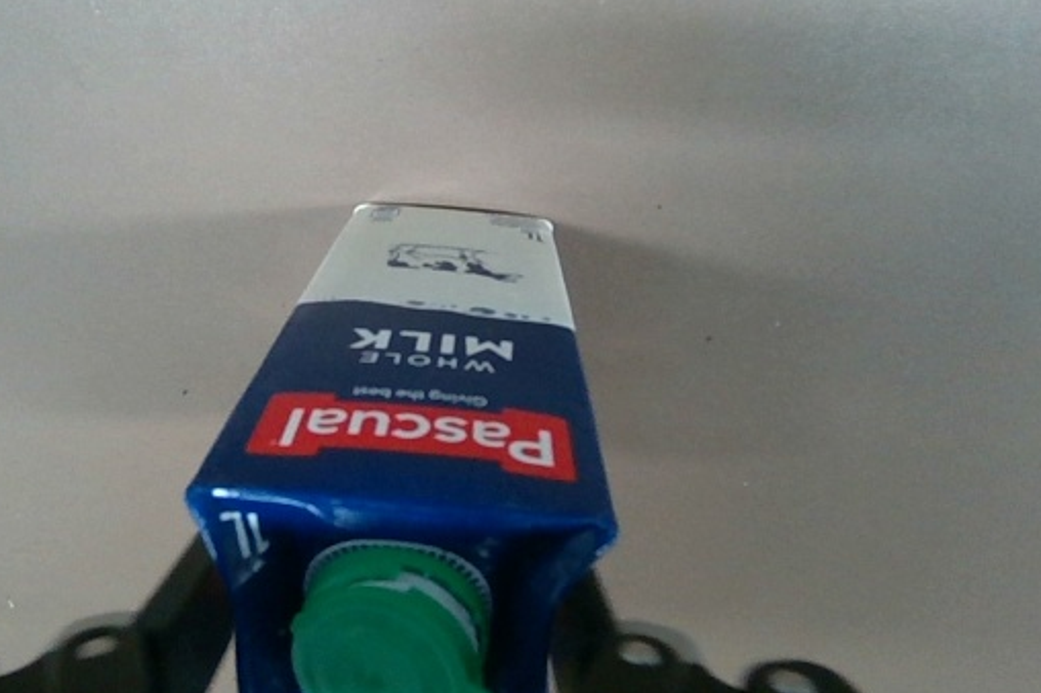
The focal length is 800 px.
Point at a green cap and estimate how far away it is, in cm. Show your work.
Position in the image: (388, 630)
Edge pixels: (294, 668), (482, 658)
Span in the image = √((482 − 294)² + (668 − 658)²) = 188 px
Physical span ≈ 2.9 cm
Depth = focal length × physical span / span in the image = 800 × 2.9 / 188 = 12.3 cm
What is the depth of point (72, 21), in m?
0.28
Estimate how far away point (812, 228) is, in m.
0.29
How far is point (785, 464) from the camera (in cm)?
32.9
